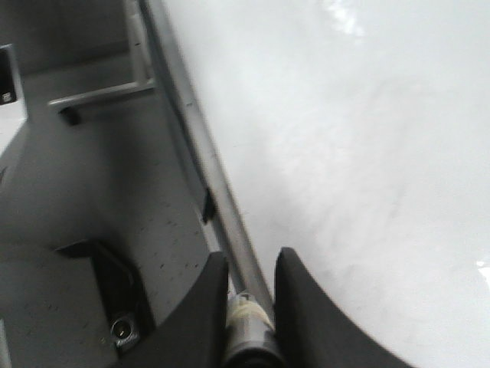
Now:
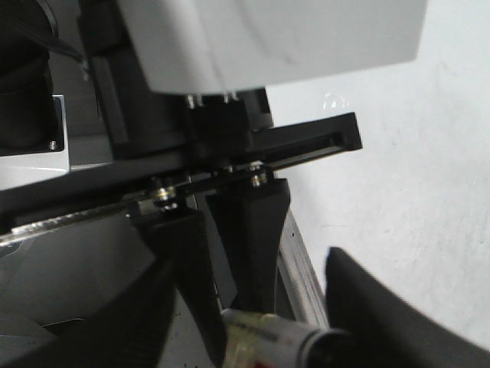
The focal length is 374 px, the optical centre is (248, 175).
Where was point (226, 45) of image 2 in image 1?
out of view
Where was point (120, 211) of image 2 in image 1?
moved
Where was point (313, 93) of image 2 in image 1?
[217, 18]
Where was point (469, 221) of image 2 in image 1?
[333, 128]
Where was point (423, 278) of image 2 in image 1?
[302, 178]
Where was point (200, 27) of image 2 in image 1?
out of view
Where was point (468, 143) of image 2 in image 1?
[334, 59]
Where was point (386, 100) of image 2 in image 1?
[274, 21]
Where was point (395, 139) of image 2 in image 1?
[281, 59]
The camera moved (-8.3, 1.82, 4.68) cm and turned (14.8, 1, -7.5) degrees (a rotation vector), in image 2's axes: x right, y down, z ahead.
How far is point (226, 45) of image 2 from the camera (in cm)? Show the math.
Same point in image 1: out of view, so can't triangulate
Depth by eye ≈ 7.6 cm
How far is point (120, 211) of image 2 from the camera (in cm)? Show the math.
Same point in image 1: it moved, so can't triangulate
Depth by eye ≈ 14.0 cm
